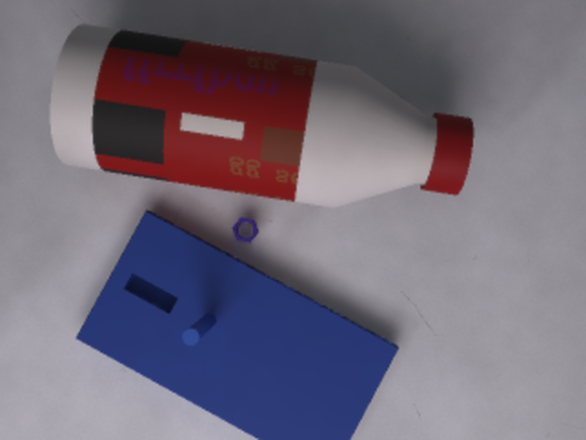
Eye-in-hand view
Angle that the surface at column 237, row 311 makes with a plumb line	90°
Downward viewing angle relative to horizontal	88°
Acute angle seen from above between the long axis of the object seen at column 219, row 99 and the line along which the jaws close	10°
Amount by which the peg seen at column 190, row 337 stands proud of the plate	4.7 cm
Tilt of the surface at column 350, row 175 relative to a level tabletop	45°
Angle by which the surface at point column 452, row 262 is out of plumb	90°
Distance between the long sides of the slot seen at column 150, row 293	0.7 cm
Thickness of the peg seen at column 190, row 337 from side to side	0.6 cm
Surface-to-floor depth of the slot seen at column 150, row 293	0.6 cm
